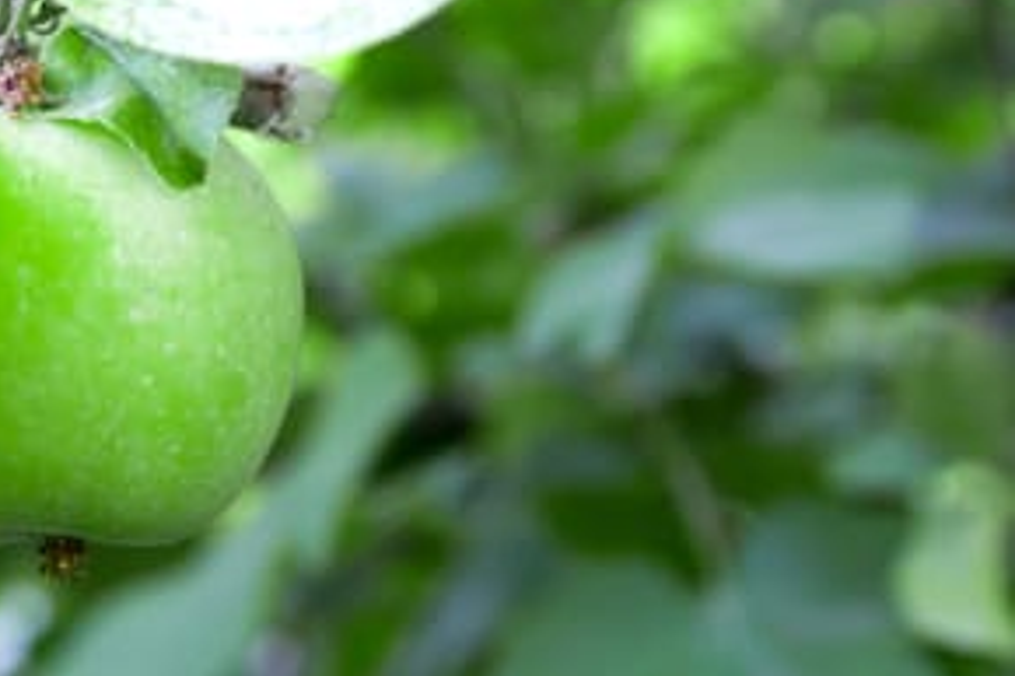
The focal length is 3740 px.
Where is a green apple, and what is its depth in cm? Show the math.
Location: (106, 345)
Edge pixels: (26, 537), (225, 145)
Size in the image = √((225 - 26)² + (537 - 145)²) = 440 px
Actual size ≈ 6.0 cm
Depth = focal length · actual size / size in the image = 3740 · 6.0 / 440 = 51.0 cm
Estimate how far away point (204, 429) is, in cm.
51.5
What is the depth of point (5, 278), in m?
0.510
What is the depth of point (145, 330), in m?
0.508
